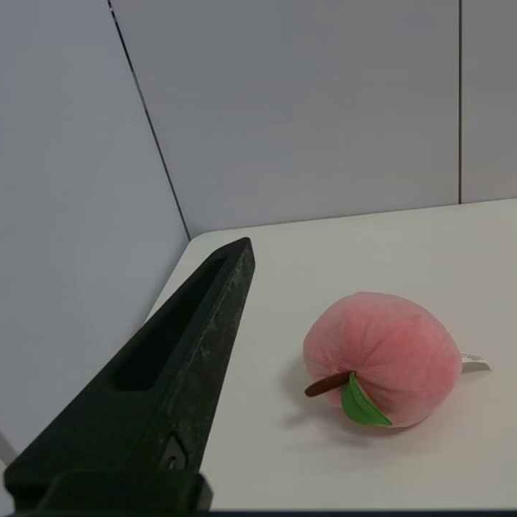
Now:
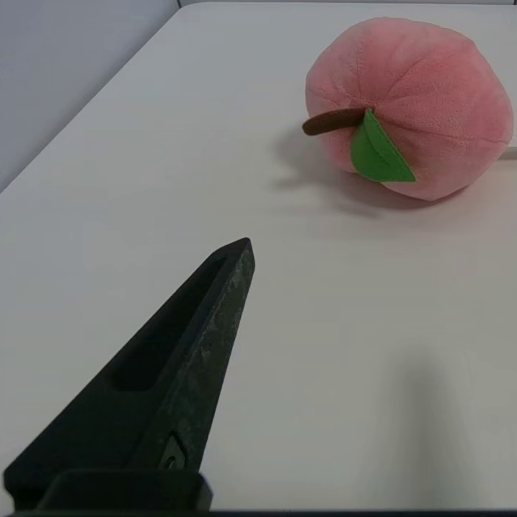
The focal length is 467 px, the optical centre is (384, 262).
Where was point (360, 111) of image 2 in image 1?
[346, 374]
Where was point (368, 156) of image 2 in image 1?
[355, 410]
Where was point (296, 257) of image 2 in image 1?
[309, 496]
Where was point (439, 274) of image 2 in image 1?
[420, 497]
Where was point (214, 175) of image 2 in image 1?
[235, 419]
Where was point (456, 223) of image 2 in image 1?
[429, 443]
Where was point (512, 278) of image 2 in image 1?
[476, 493]
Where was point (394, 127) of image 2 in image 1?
[371, 387]
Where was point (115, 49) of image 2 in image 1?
[141, 297]
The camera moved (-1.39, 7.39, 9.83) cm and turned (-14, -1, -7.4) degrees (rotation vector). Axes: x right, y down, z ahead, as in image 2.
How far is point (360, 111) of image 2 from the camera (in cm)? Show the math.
Match in image 1: (346, 374)
Lens distortion: small
With the camera's turn undone = (346, 374) rotated by (14, 1, 7.4) degrees = (349, 253)
Disparity in y = 253 − 111 = 142 px
Pixels from centre = 253 − 262 = -9 px
Depth = (focal length × move down − pixels from centre × move ahead) / disparity = (467 × 7.39 − (-9) × 9.83) / 142 = (3451.13 − (-88.47)) / 142 = 3539.6 / 142 = 24.9 cm
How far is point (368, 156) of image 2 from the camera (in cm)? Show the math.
Match in image 1: (355, 410)
Lens distortion: small
With the camera's turn undone = (355, 410) rotated by (14, 1, 7.4) degrees = (353, 287)
Disparity in y = 287 − 156 = 131 px
Pixels from centre = 287 − 262 = 25 px
Depth = (focal length × move down − pixels from centre × move ahead) / disparity = (467 × 7.39 − 25 × 9.83) / 131 = (3451.13 − 245.75) / 131 = 3205.38 / 131 = 24.5 cm
